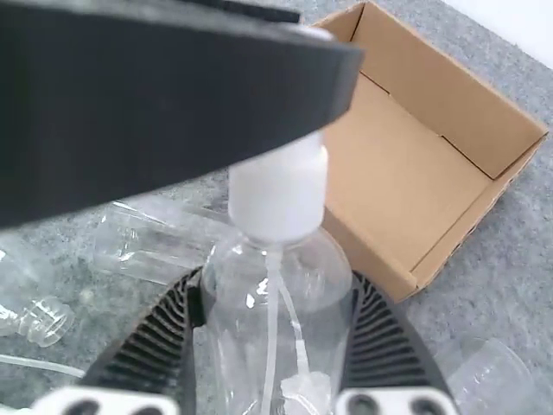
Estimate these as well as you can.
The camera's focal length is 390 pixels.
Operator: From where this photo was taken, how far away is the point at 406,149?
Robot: 295 millimeters
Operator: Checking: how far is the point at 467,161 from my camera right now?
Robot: 298 millimeters
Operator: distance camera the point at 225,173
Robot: 257 millimeters
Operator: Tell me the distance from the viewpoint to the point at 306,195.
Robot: 94 millimeters
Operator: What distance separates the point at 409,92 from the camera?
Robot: 303 millimeters
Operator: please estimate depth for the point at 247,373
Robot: 118 millimeters
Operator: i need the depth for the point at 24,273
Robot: 201 millimeters
